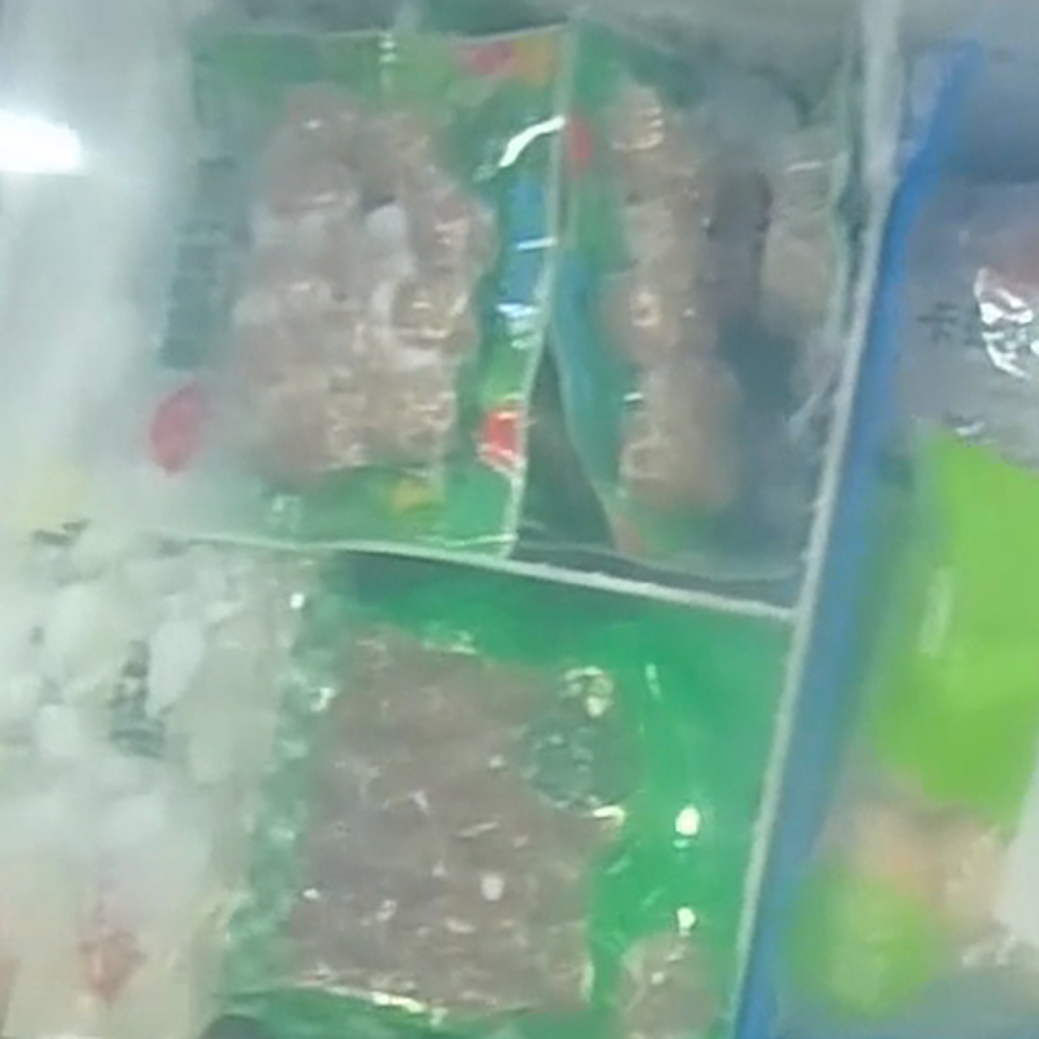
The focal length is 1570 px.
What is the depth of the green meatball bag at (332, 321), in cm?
56.4
